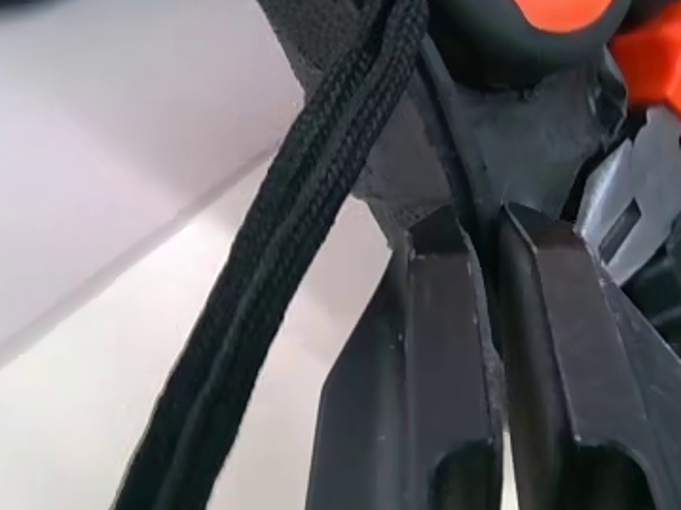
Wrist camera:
> If I'm looking through this camera, how far away is point <363, 0>?
8.5cm
> Estimate the camera's range to point <638, 116>.
12.9cm
> What is the depth value of point <420, 397>?
6.2cm
> Give the depth of point <444, 205> relative to the camera.
9.7cm
